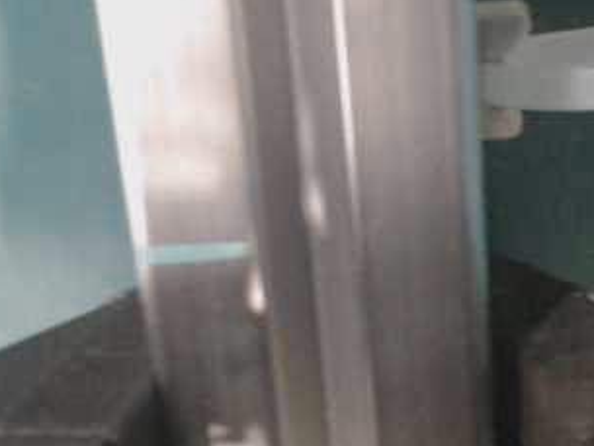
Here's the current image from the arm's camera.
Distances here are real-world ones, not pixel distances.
> how far is it point (x=444, y=349) to point (x=325, y=405)
0.013 m
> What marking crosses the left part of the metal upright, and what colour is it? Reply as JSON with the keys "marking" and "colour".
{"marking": "horizontal stripe", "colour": "light teal"}
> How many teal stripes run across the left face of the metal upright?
Just one
> The rail located at (x=292, y=128) from point (x=380, y=210), distance?
0.011 m
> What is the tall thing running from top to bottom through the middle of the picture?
It is a shiny silver-grey metal post or frame piece with ridges along its length.
